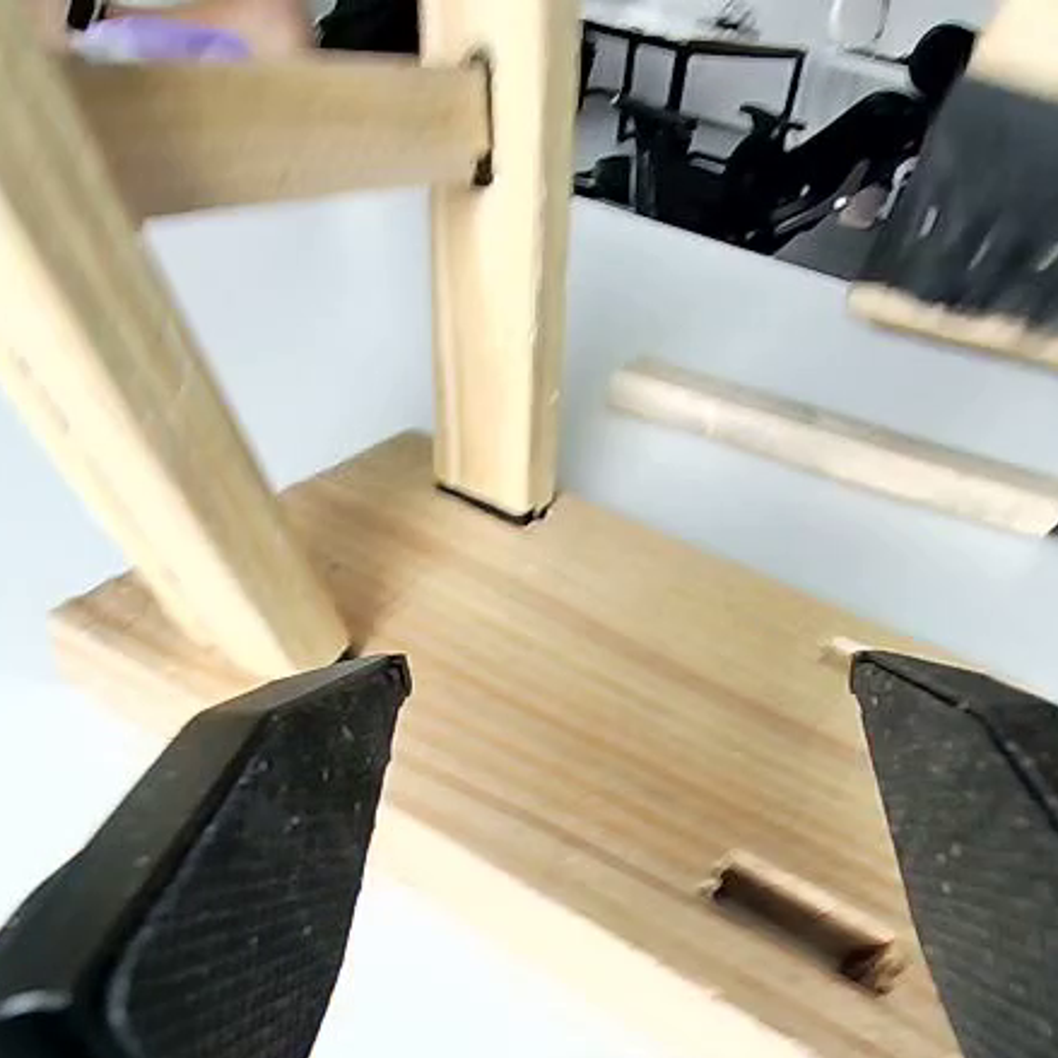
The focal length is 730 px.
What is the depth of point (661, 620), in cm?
21.7
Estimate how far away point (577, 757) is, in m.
0.171
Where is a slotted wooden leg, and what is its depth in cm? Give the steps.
Location: (502, 230)
Opposite edges: (435, 259), (565, 259)
Size in pixels = 565 - 435 = 130 px
Real size ≈ 3.6 cm
Depth = focal length * real size / size in pixels = 730 * 3.6 / 130 = 20.2 cm
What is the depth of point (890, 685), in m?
0.090
